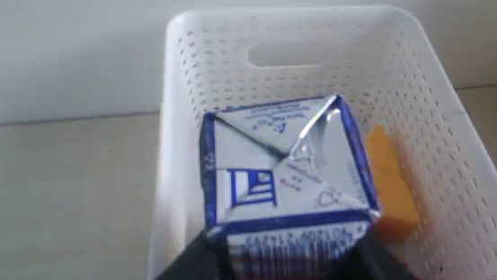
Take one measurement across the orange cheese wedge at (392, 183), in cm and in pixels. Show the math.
Real size ≈ 6.6 cm
Endpoints: (388, 136), (399, 243)
Size in pixels = √((399 − 388)² + (243 − 136)²) = 108 px
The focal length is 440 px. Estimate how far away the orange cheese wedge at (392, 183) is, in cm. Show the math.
Distance = focal length × real size / size in pixels = 440 × 6.6 / 108 = 26.9 cm
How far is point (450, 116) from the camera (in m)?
0.217
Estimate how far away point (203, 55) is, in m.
0.269
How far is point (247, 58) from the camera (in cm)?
28.4
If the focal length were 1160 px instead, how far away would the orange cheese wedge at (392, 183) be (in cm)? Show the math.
Distance = focal length × real size / size in pixels = 1160 × 6.6 / 108 = 70.9 cm
